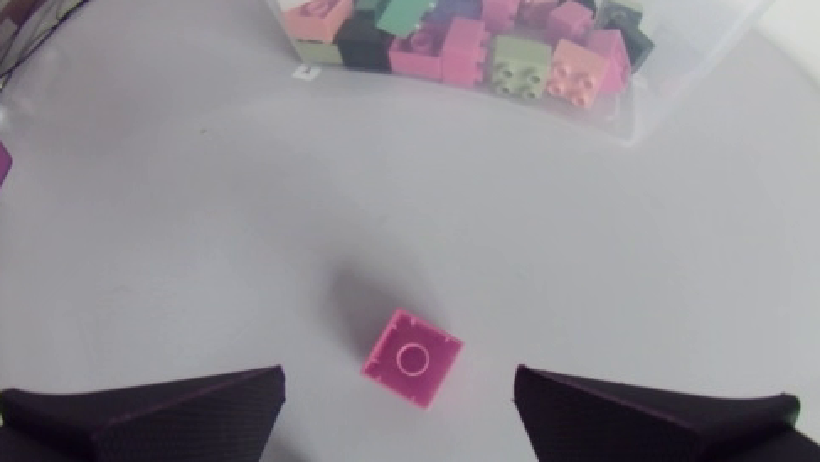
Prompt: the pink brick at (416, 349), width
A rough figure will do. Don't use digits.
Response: One inch.

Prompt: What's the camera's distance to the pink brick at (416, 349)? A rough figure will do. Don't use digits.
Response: Six inches.

